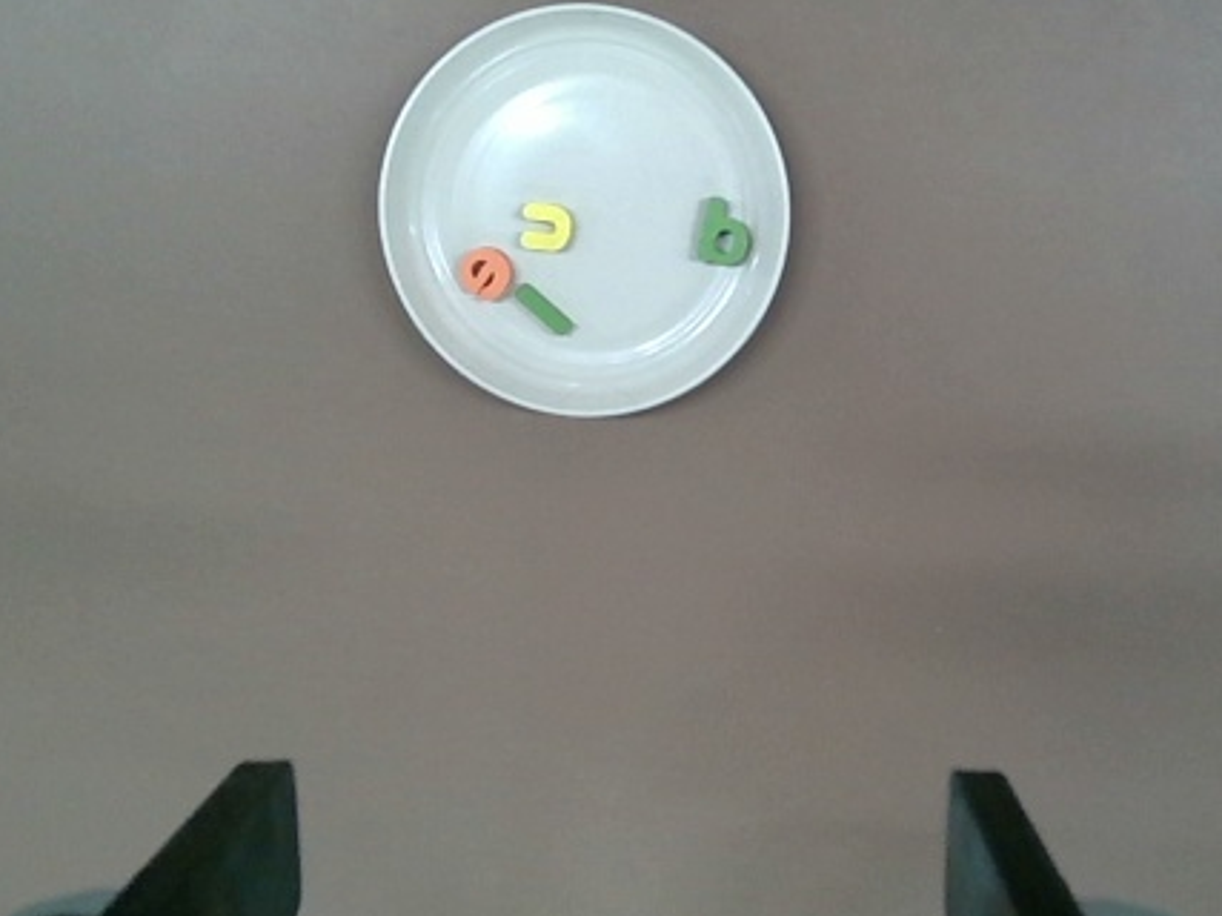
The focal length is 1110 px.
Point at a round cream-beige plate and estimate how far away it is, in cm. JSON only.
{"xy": [645, 70], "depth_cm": 54.0}
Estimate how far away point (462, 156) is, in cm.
54.7
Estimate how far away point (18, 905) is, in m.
0.636
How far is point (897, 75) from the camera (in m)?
0.549
